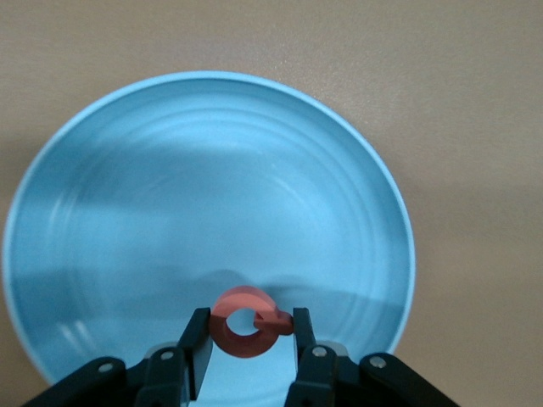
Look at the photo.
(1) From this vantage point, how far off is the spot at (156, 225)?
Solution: 0.172 m
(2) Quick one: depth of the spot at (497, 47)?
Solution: 0.167 m
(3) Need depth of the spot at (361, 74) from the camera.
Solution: 0.166 m
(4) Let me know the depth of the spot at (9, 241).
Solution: 0.148 m
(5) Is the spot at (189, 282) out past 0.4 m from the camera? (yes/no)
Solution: no
